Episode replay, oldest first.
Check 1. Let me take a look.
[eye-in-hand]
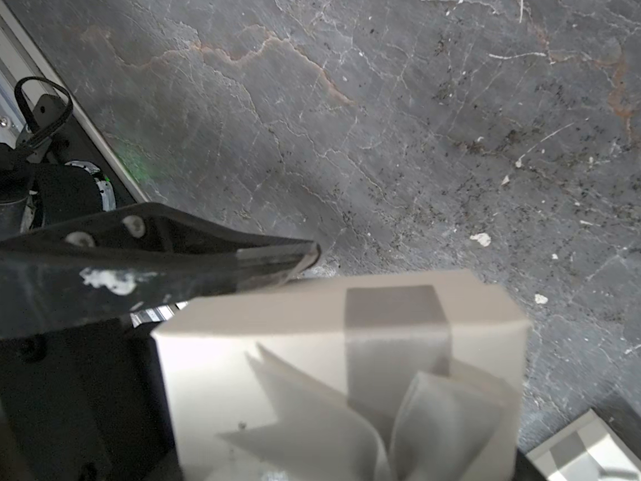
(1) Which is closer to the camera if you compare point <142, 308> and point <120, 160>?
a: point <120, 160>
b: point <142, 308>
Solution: b
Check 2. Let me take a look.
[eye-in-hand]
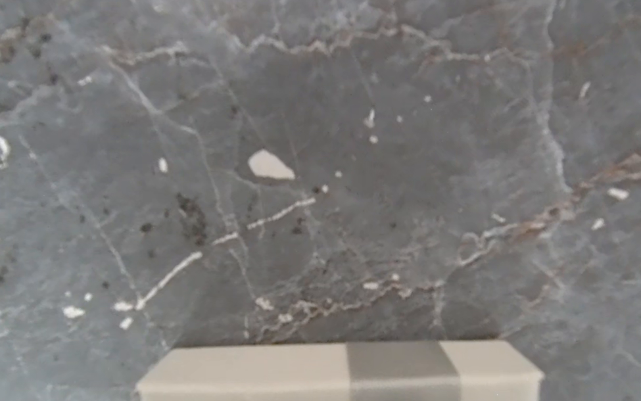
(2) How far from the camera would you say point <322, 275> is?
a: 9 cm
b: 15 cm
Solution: a
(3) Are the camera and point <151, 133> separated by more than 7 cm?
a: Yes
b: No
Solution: a
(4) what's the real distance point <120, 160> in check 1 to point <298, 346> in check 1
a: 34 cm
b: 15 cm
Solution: a
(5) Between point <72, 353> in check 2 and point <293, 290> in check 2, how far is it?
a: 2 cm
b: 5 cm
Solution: b
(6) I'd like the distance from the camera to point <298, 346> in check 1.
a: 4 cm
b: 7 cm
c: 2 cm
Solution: b
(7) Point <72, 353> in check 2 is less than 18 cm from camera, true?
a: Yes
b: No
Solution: a
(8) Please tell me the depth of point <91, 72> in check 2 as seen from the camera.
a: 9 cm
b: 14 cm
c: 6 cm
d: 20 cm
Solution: a
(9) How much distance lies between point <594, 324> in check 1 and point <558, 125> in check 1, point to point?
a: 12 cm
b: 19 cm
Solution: a
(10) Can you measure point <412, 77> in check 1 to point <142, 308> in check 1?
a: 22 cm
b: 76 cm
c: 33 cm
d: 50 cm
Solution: a
